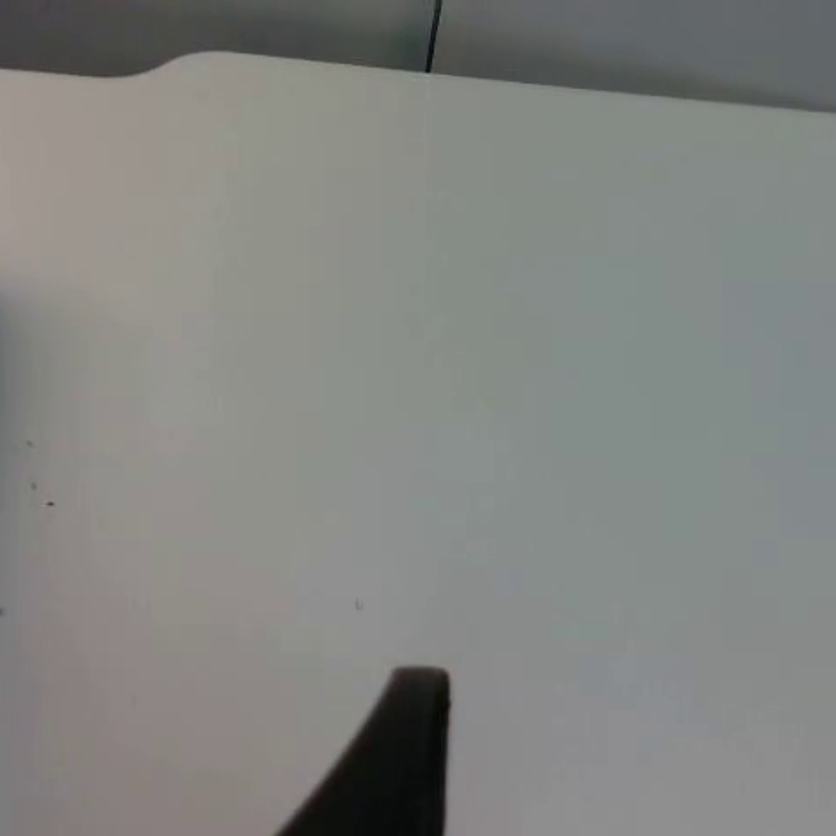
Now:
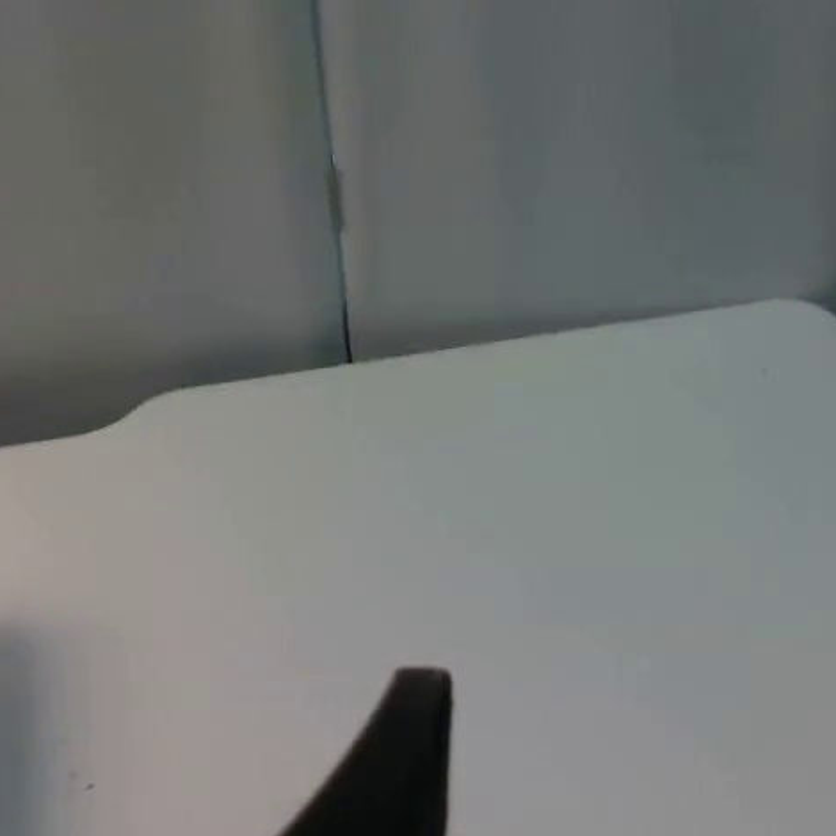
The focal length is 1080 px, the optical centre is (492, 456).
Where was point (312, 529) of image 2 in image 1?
[352, 265]
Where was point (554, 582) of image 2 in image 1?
[613, 399]
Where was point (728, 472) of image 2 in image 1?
[835, 319]
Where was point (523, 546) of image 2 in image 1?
[588, 349]
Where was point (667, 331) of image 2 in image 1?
[804, 132]
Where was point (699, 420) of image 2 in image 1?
[817, 250]
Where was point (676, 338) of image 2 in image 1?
[812, 143]
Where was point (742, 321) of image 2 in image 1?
out of view
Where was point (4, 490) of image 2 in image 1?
[1, 122]
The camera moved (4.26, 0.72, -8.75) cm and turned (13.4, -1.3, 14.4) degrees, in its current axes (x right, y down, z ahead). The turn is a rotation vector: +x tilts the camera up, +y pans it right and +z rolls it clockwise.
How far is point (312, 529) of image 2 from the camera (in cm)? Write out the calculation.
Same point in image 1: (352, 265)
Lens distortion: small
Corrected for the turn = (352, 265) rotated by (-13.4, 1.3, -14.4) degrees = (367, 554)
Disparity in x = 367 - 312 = 55 px
Pixels from centre = 367 - 492 = -125 px
Depth = (focal length × move right - pixels from centre × move ahead) / disparity = (1080 × 4.26 - (-125) × (-8.75)) / 55 = (4600.8 - 1093.75) / 55 = 3507.05 / 55 = 63.8 cm
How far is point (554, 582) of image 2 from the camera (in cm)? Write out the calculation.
Same point in image 1: (613, 399)
Lens distortion: small
Corrected for the turn = (613, 399) rotated by (-13.4, 1.3, -14.4) degrees = (653, 619)
Disparity in x = 653 - 554 = 99 px
Pixels from centre = 653 - 492 = 161 px
Depth = (focal length × move right - pixels from centre × move ahead) / disparity = (1080 × 4.26 - 161 × (-8.75)) / 99 = (4600.8 - (-1408.75)) / 99 = 6009.55 / 99 = 60.7 cm
